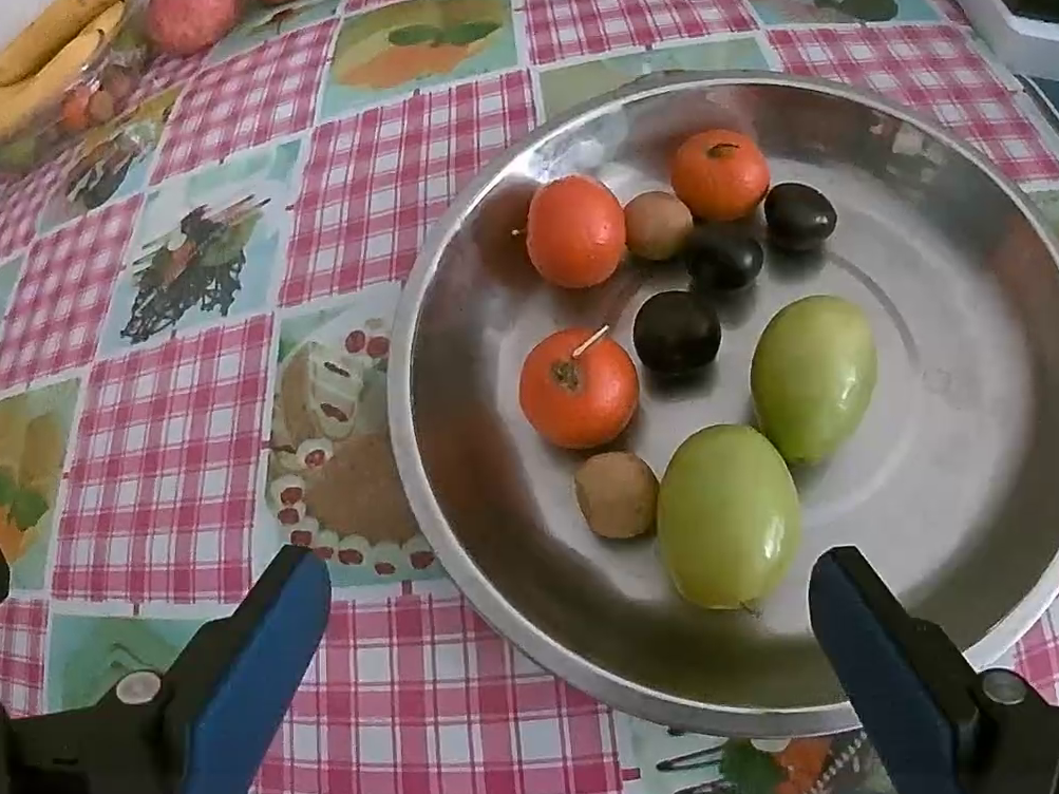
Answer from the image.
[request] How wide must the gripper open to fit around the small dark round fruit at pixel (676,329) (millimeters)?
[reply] Looks like 27 mm.
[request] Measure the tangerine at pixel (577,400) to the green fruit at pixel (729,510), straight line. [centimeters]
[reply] The distance is about 5.5 cm.
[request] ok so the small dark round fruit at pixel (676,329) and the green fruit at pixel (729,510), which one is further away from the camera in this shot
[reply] I think the small dark round fruit.
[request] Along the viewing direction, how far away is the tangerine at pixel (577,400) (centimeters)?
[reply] Roughly 18.4 cm from the viewpoint.
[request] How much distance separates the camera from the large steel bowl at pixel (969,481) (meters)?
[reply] Around 0.175 m.
